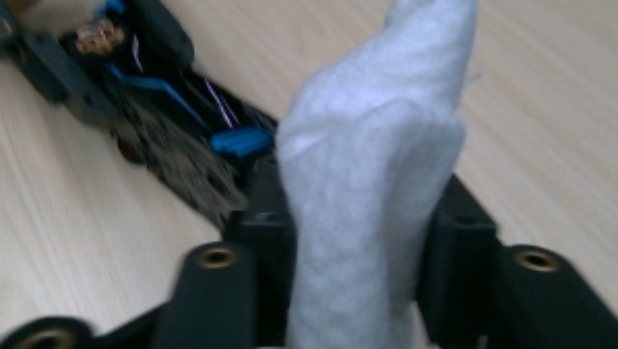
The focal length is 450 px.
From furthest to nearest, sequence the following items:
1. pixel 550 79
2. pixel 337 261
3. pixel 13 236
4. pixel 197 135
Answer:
pixel 550 79 > pixel 13 236 > pixel 197 135 > pixel 337 261

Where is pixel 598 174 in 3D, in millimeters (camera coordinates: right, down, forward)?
(136, 0, 211)

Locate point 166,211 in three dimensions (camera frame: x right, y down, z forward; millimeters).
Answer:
(-61, 16, 192)

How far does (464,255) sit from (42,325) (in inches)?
2.46

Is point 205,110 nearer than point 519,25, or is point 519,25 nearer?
point 205,110

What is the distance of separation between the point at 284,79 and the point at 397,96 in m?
0.17

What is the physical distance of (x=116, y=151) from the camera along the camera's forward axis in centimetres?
20.8

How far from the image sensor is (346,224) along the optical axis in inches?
2.81

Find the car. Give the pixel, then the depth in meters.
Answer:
(166, 143), 0.167 meters

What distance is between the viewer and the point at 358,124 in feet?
0.25

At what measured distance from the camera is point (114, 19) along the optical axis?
0.17 m

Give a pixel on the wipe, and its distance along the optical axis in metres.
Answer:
(379, 162), 0.072 metres

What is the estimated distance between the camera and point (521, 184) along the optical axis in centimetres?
20.7

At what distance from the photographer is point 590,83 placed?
247mm

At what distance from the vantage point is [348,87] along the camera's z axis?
0.267ft

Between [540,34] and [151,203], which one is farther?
[540,34]

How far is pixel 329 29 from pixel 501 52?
0.10 m

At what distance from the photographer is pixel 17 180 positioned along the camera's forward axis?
0.20 meters
